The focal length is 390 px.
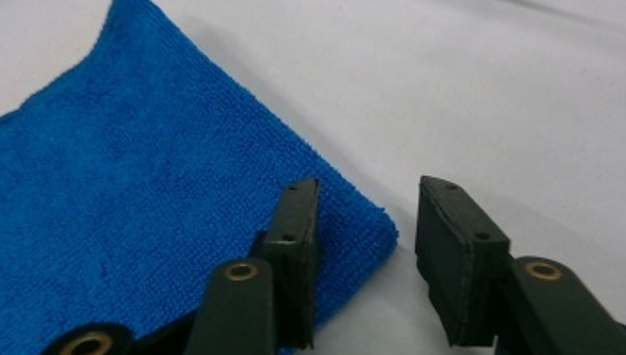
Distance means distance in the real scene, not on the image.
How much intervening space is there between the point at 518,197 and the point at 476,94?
42mm

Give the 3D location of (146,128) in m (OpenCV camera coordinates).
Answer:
(-0.066, -0.019, 0.158)

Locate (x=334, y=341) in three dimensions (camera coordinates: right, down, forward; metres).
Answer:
(0.006, 0.046, 0.108)

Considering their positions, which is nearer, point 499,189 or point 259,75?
point 499,189

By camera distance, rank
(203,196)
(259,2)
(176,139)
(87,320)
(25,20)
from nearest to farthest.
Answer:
(87,320) < (203,196) < (176,139) < (259,2) < (25,20)

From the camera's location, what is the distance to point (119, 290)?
0.111m

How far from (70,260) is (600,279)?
15.7cm

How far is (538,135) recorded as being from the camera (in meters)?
0.123

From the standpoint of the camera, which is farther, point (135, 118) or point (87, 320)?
point (135, 118)

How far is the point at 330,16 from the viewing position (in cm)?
17.5

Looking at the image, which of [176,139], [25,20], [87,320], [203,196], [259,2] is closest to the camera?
[87,320]

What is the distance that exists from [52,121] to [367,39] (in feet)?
0.464

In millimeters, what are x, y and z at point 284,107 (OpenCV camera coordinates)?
(-11, -28, 155)

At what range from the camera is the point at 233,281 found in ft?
0.214

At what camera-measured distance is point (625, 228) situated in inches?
4.04

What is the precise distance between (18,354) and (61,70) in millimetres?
150

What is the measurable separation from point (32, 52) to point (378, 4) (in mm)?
187

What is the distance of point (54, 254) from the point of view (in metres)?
0.130

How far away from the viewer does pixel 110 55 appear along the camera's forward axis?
17.5cm

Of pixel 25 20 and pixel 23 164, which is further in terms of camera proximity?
pixel 25 20

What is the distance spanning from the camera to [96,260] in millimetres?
123

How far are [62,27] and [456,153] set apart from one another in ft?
0.735

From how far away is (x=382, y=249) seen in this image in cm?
9.4
